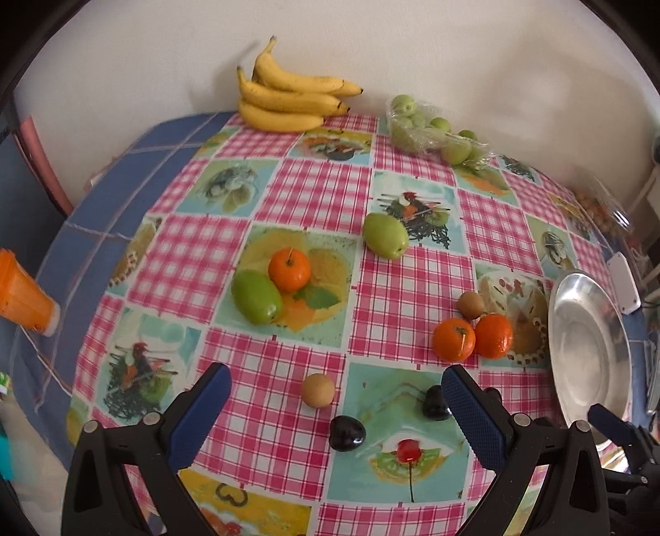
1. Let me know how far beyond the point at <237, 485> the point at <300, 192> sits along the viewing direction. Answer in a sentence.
The point at <300, 192> is 0.146 meters farther back.
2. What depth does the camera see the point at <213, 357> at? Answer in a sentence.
Its depth is about 0.192 meters.
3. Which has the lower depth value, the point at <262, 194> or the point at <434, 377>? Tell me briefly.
Should be the point at <434, 377>.
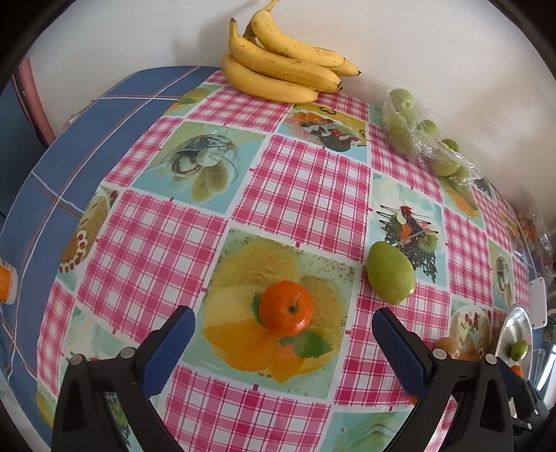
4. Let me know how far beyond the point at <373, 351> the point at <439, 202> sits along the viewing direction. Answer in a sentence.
The point at <439, 202> is 0.081 meters farther back.
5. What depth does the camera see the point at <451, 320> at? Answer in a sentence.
Its depth is about 0.170 meters.
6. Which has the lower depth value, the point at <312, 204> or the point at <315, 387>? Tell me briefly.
Should be the point at <315, 387>.
